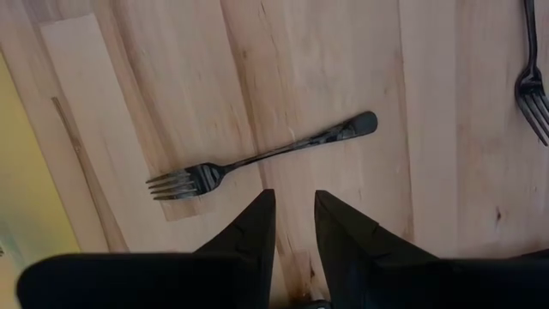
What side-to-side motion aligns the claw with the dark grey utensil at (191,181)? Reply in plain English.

It comes to 3.1 inches to the left.

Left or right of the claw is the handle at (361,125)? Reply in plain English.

right

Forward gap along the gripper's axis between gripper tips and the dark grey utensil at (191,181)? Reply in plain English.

Estimated 4.3 inches.

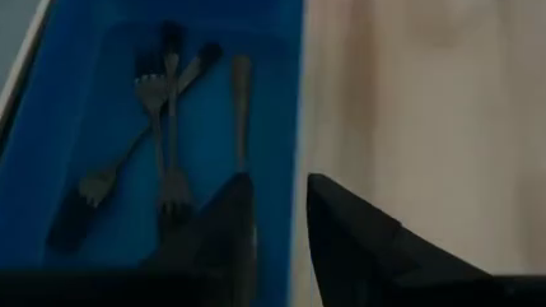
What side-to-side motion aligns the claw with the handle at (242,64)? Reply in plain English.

It comes to 0.8 inches to the left.

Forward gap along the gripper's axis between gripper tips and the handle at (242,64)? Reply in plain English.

Estimated 9.6 inches.

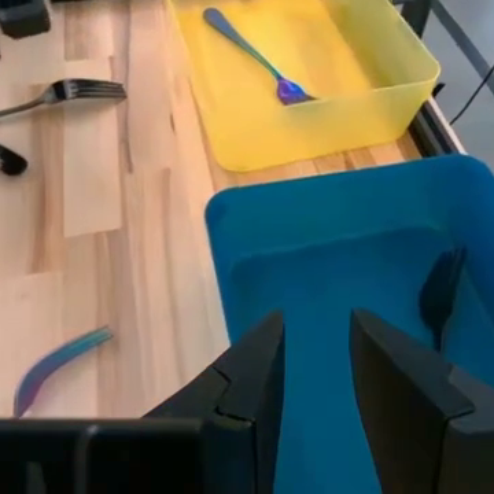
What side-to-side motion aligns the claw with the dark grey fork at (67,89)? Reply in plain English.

It comes to 7.9 inches to the left.

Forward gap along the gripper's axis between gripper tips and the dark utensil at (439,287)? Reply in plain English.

Estimated 7.3 inches.

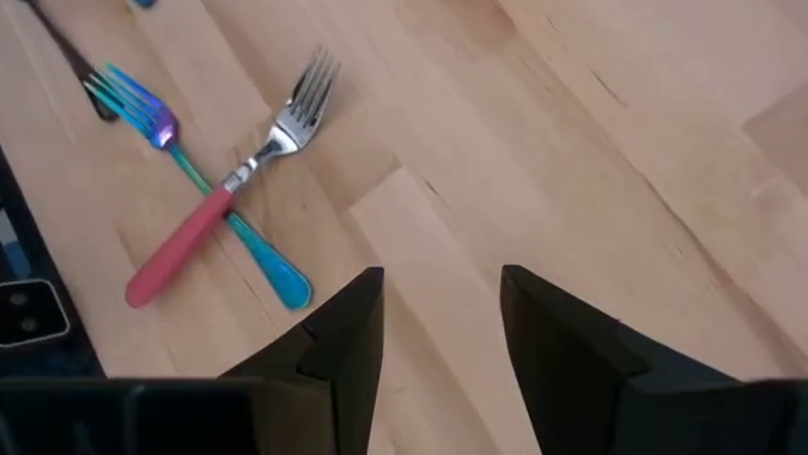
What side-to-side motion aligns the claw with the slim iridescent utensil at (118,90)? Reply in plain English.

It comes to 7.9 inches to the left.

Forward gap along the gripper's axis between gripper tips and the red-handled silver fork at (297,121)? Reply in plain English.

Estimated 6.6 inches.

